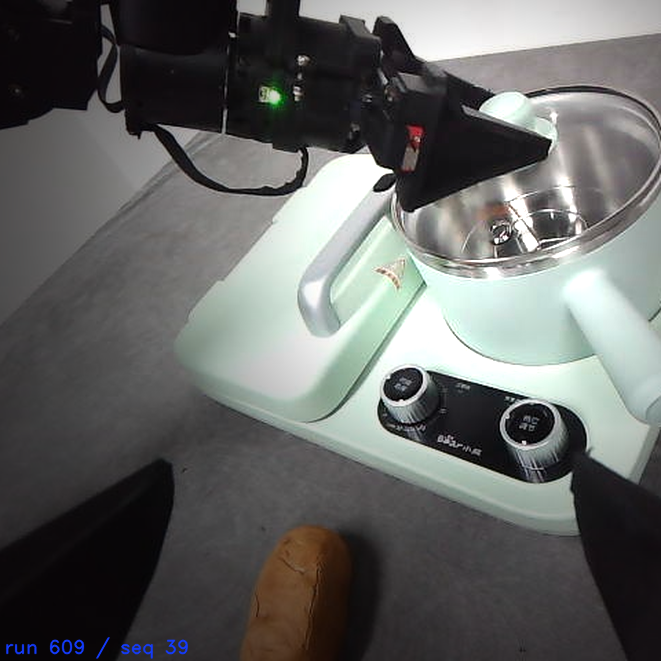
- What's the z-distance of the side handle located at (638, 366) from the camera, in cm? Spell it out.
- twenty-eight centimetres
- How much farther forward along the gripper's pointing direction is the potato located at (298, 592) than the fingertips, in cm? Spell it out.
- seventeen centimetres
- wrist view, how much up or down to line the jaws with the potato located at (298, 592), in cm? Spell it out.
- twenty centimetres down
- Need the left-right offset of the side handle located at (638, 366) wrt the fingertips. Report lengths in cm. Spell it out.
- twelve centimetres right
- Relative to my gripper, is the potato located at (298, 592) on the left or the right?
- left
